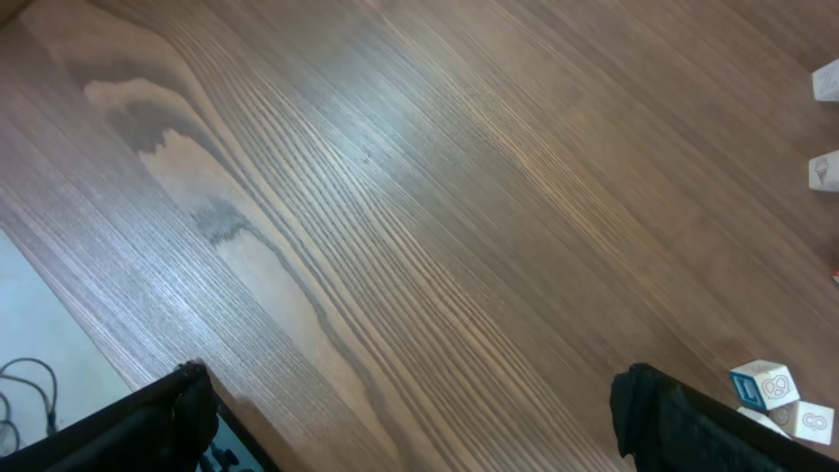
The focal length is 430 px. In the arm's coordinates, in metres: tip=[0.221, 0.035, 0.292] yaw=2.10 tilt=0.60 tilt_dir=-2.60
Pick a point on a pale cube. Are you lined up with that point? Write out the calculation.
Pale cube: at (762, 379)
Going straight down, the gripper lands at: (421, 319)
Offset right in the image ≈ 0.292 m
Offset up in the image ≈ -0.046 m
Image right, in the arm's axes = (cos(yaw), sin(yaw)) = (cos(2.10), sin(2.10)) = (-0.505, 0.863)
Image up, in the arm's axes = (-sin(yaw), cos(yaw)) = (-0.863, -0.505)
Move = offset right × image right + offset up × image up = 0.292 × (-0.505, 0.863) + (-0.046) × (-0.863, -0.505) = (-0.108, 0.275) m
Target = tip + move = (0.221, 0.035) + (-0.108, 0.275) = (0.113, 0.310) m
Distance to move = √((-0.108)² + 0.275²) = 0.295 m
Lined up (within 0.02 m)? 0.295 ≥ 0.02, so no
